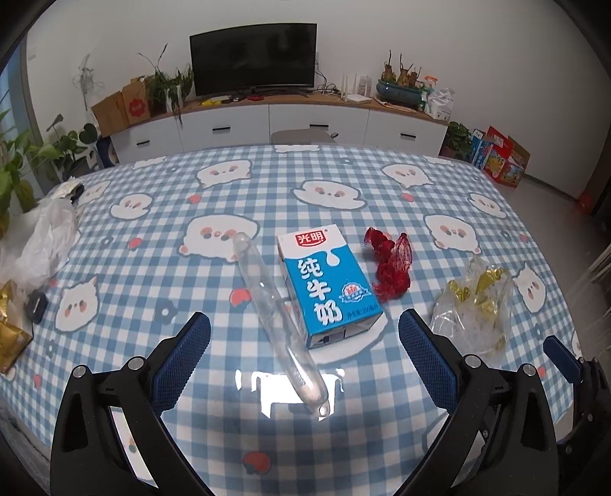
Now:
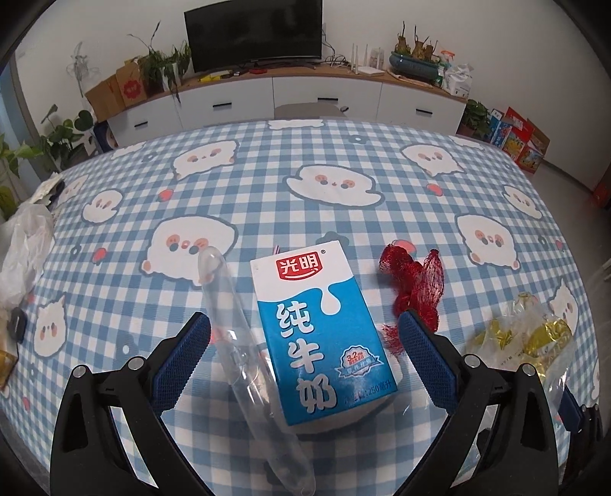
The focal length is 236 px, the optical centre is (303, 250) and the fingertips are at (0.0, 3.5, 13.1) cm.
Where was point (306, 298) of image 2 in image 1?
[317, 256]
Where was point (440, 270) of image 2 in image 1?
[408, 246]
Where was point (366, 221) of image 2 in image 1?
[354, 219]
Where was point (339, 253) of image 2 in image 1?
[336, 231]
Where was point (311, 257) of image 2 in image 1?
[318, 233]
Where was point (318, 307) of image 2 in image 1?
[325, 262]
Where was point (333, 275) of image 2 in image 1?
[334, 244]
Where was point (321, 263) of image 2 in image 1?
[325, 237]
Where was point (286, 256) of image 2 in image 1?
[302, 232]
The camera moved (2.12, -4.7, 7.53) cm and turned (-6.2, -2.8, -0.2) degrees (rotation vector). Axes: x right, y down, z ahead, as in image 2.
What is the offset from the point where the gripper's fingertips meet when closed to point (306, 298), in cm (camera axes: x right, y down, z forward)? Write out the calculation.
Same point in image 1: (317, 256)
Lens distortion: small
Corrected for the turn = (317, 256) rotated by (6.2, 2.8, 0.2) degrees = (329, 230)
Shift in y = 230 - 298 = -68 px
Pixels from centre = 230 - 250 = -20 px
Depth = (focal length × move down - pixels from centre × move ahead) / shift = (236 × (-4.7) - (-20) × 7.53) / (-68) = (-1109.2 - (-150.6)) / (-68) = -958.6 / (-68) = 14.1 cm
Right of the camera = (x - centre x) × depth / focal length = (306 - 303) × 14.1 / 236 = 0.2 cm
Down from the camera = (y - centre y) × depth / focal length = (298 - 250) × 14.1 / 236 = 2.9 cm
From the fingertips = (right, down, depth) - fingertips = (0.2, 2.9, 14.1) - (0.0, 3.5, 13.1) = (0.2, -0.6, 1.0) cm
Would the fingertips close on that exact spot? maybe
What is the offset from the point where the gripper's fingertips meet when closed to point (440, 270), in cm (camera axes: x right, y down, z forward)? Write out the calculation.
Same point in image 1: (408, 246)
Lens distortion: significant, but it mostly cancels in the depth
Corrected for the turn = (408, 246) rotated by (6.2, 2.8, 0.2) degrees = (423, 220)
Shift in y = 220 - 270 = -50 px
Pixels from centre = 220 - 250 = -30 px
Depth = (focal length × move down - pixels from centre × move ahead) / shift = (236 × (-4.7) - (-30) × 7.53) / (-50) = (-1109.2 - (-225.9)) / (-50) = -883.3 / (-50) = 17.7 cm
Right of the camera ≈ 11.8 cm
Down from the camera ≈ 1.7 cm
From the fingertips = (right, down, depth) - fingertips = (11.8, 1.7, 17.7) - (0.0, 3.5, 13.1) = (11.8, -1.8, 4.6) cm
Would the fingertips close on that exact spot? no
